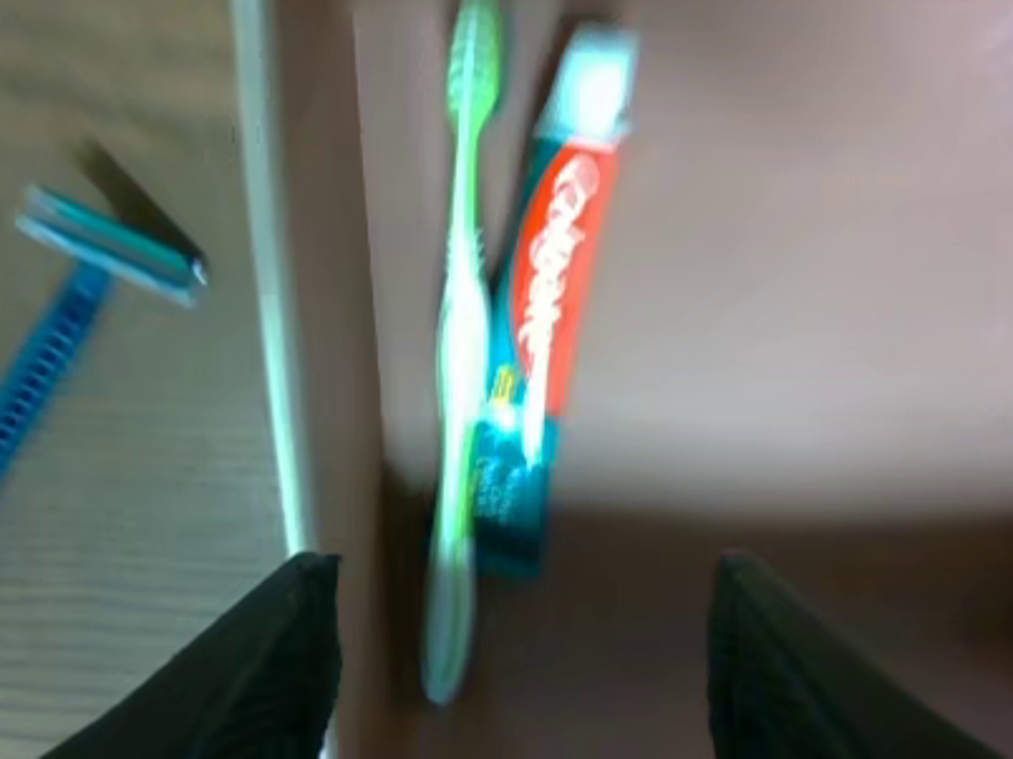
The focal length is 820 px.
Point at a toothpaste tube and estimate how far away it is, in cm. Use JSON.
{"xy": [540, 291], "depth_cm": 19.5}
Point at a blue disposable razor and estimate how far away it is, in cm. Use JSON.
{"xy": [114, 253], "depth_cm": 20.9}
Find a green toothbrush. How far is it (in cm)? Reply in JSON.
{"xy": [480, 36], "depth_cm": 20.2}
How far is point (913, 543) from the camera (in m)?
0.232
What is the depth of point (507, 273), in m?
0.199
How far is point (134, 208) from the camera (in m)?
0.215
